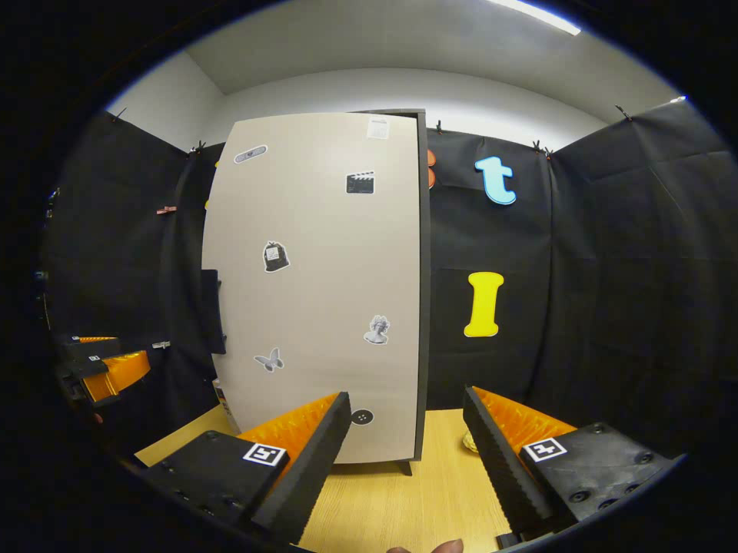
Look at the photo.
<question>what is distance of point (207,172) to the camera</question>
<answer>94.9 centimetres</answer>
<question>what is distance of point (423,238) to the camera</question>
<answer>37.3 centimetres</answer>
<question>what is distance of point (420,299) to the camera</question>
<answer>37.6 centimetres</answer>
